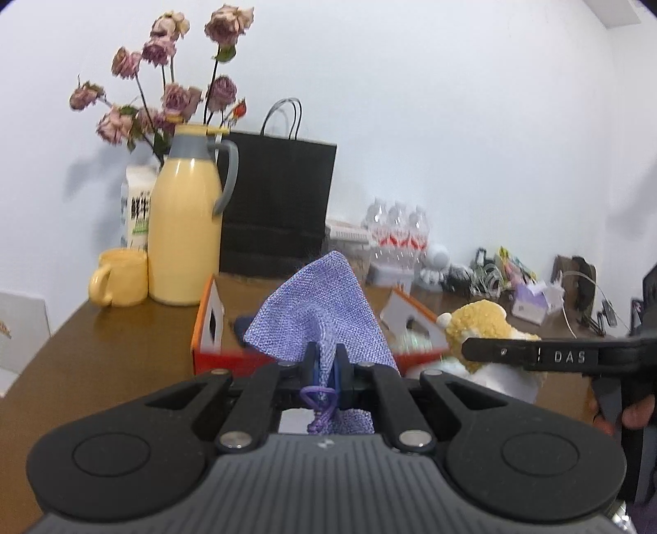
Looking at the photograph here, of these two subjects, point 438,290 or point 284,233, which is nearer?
point 284,233

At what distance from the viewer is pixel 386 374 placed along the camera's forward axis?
93mm

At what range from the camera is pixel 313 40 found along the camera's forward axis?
625mm

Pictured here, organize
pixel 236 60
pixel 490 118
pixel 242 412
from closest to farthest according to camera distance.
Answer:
1. pixel 242 412
2. pixel 236 60
3. pixel 490 118

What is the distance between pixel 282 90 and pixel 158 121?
13.40 inches

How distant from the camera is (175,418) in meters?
0.06

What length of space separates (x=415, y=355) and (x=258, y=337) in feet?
0.75

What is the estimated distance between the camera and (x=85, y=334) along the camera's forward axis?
0.34 metres

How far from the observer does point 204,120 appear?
1.657 ft

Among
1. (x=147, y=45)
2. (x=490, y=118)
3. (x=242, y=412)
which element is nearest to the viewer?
(x=242, y=412)

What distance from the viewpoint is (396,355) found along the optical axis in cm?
31.8

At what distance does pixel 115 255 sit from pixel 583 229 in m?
1.75

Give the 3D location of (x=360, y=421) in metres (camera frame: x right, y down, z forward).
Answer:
(0.014, 0.062, 0.117)

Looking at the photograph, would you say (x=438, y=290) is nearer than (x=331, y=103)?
No

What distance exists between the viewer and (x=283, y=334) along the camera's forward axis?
0.15 meters

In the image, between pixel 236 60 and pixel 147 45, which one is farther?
pixel 236 60

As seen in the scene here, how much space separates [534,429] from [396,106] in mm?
852

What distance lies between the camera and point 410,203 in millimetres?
826

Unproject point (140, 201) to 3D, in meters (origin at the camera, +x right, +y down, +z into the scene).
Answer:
(-0.359, -0.140, 0.501)

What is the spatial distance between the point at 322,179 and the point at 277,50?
38.0 centimetres

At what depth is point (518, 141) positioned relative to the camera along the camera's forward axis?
2.798 feet

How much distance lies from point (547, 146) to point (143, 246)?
1349 mm

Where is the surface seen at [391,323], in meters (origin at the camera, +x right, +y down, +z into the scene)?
(0.117, 0.089, 0.537)
